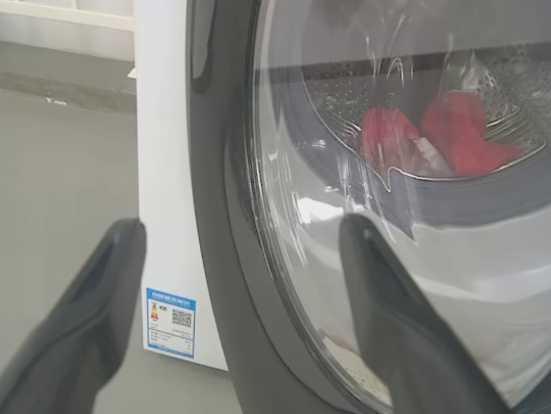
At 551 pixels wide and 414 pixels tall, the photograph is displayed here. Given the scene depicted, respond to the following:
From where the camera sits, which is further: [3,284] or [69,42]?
[69,42]

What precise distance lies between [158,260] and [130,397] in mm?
209

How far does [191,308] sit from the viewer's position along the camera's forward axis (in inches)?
25.10

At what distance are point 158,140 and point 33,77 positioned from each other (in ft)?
3.159

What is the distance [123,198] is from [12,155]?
1.154 feet

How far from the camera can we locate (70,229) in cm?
93.6

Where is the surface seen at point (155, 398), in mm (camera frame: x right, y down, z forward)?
(-162, 260, 668)

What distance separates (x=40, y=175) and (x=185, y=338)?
637 mm

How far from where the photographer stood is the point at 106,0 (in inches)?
50.37

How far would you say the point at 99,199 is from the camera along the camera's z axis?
3.372 ft

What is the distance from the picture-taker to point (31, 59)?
1337 mm

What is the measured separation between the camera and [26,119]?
129.4 centimetres

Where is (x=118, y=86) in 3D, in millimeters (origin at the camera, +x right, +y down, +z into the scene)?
(-410, -314, 1262)

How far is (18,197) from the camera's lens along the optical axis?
39.72 inches

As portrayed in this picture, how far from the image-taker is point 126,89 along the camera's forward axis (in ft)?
4.085

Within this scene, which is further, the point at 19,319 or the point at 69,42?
the point at 69,42

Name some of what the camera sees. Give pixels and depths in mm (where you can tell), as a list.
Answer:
- clothes (455, 137)
- blue label (170, 321): 658 mm
- washer (163, 50): 465 mm
